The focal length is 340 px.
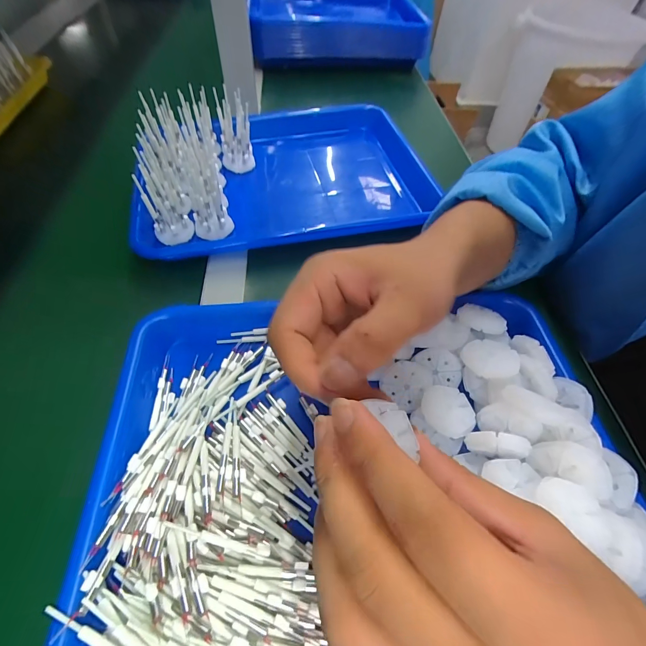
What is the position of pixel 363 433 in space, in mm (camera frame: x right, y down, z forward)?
(14, 39, 122)

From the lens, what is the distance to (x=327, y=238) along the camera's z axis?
0.374 meters

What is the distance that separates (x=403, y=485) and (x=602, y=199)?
284mm

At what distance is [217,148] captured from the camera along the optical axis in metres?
0.441

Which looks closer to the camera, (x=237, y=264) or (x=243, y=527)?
(x=243, y=527)

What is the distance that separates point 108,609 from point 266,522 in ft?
0.275

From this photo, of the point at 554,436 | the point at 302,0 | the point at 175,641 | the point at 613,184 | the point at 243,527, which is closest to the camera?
the point at 175,641

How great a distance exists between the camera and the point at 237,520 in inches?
8.02

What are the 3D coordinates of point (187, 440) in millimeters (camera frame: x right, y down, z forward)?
(-89, 77, 225)

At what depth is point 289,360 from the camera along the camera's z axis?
0.548 ft

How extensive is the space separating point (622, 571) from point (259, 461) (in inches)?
8.16

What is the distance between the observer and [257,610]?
0.176 metres

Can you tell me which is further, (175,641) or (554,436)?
(554,436)

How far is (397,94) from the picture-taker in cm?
72.7

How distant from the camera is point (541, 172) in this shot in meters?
0.273

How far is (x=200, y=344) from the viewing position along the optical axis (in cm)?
28.7

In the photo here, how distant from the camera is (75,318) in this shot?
643mm

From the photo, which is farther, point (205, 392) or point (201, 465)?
point (205, 392)

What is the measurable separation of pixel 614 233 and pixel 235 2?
2.098 ft

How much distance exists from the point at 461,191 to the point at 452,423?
0.177 meters

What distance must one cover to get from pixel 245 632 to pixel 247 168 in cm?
43.5

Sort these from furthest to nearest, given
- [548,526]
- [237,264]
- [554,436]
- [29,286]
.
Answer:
[29,286]
[237,264]
[554,436]
[548,526]

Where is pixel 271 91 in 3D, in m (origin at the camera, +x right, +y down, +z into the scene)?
(-0.103, -0.461, 0.686)
